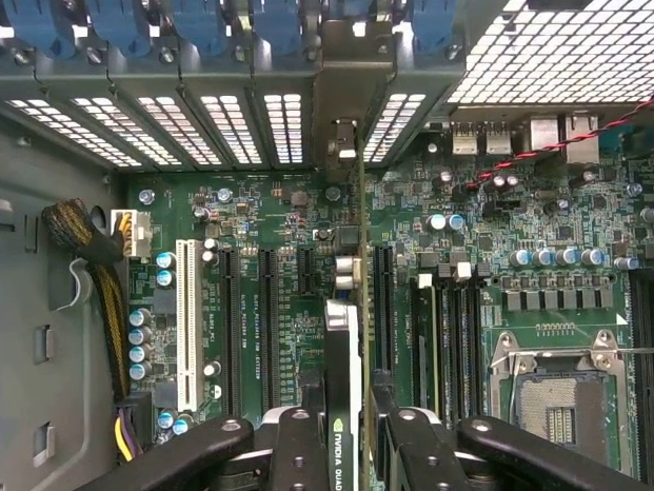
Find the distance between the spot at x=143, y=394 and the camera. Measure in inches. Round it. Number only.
8
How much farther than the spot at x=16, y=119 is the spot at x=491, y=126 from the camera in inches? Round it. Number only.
3
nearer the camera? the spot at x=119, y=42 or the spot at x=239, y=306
spot at x=119, y=42
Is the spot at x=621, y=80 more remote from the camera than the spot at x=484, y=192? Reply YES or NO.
NO
